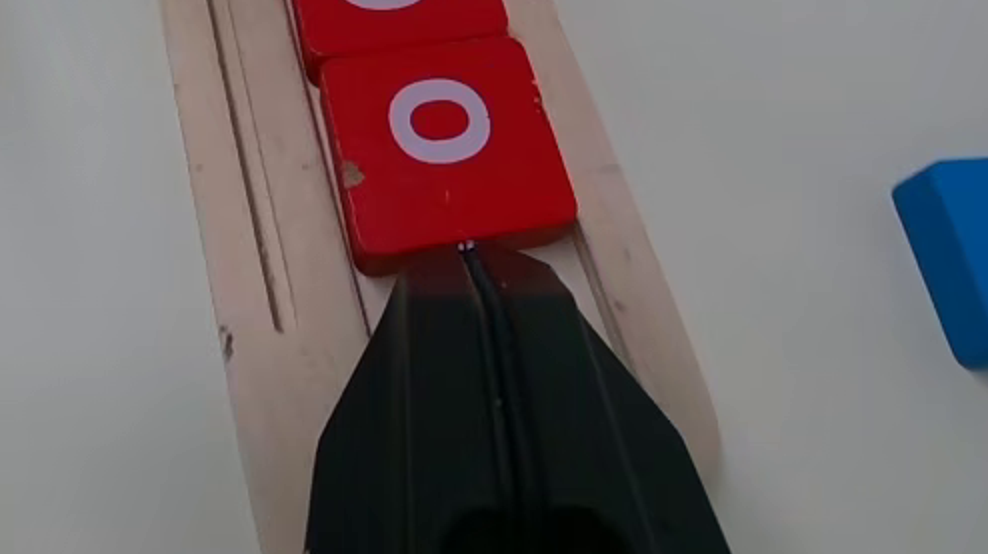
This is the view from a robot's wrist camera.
[request] To remove the wooden tray at column 299, row 311 from the shot by discarding one half, left or right, which half goes?
[reply] left
[request] Within the frame, could more equal-width items be lined up side by side to the left of the wooden tray at column 299, row 311 than to its right?
[reply] no
